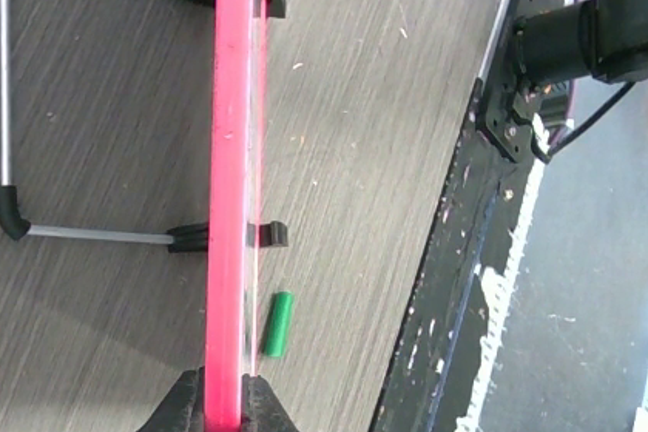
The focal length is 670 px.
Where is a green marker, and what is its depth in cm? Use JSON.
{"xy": [281, 303], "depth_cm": 42.5}
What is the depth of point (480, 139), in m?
0.577
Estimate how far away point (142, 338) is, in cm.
36.9
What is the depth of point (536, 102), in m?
0.610
